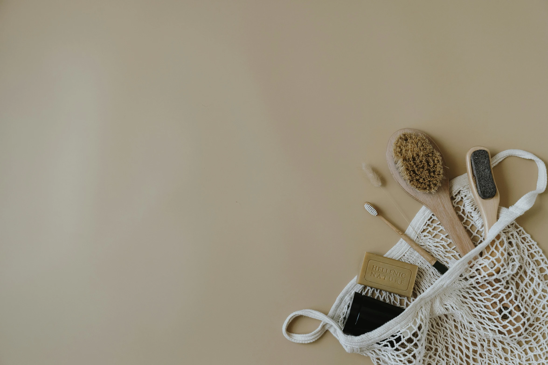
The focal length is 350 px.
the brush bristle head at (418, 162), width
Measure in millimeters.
Probably around 62 millimeters.

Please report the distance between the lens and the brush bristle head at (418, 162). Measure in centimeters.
It's roughly 48.9 centimeters from the lens.

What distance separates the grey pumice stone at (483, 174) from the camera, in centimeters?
Close to 49.0 centimeters.

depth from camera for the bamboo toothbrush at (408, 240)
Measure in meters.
About 0.497 meters from the camera.

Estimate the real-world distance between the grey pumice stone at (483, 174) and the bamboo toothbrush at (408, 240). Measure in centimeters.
Straight line: 13.9 centimeters.

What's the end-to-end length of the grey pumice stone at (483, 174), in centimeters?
7.0 centimeters or so.

